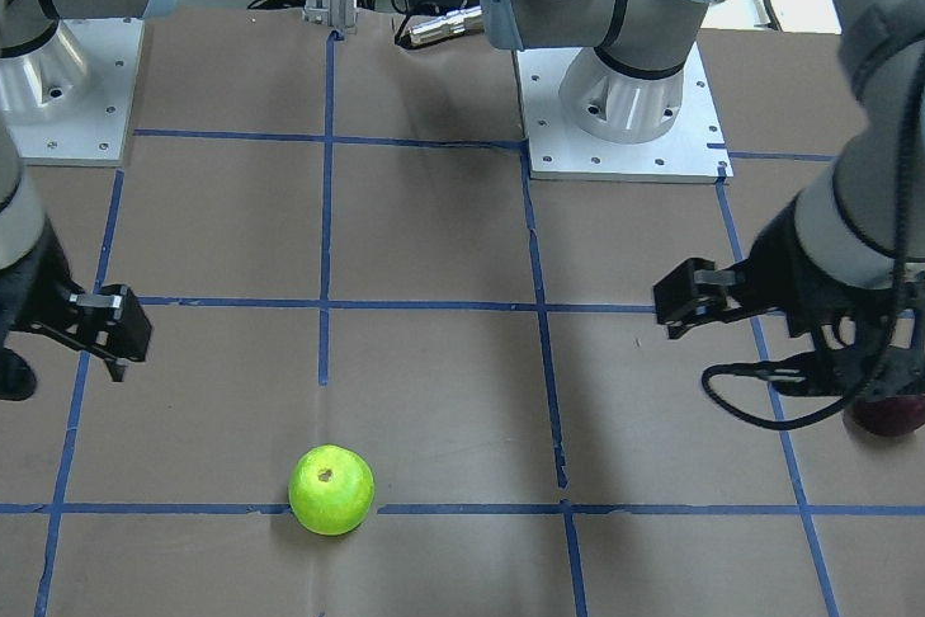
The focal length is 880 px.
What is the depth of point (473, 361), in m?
0.944
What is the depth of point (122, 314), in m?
0.572
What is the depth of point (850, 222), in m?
0.447
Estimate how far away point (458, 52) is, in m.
1.169
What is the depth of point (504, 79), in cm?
115.8
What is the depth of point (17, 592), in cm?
80.0
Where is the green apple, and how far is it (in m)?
(331, 489), 0.791 m
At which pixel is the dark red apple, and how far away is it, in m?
(874, 415), 0.888 m
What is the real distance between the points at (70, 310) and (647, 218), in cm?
71.9
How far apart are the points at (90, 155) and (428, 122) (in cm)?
41.0
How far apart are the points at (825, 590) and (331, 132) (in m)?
0.748
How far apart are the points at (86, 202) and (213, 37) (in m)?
0.305
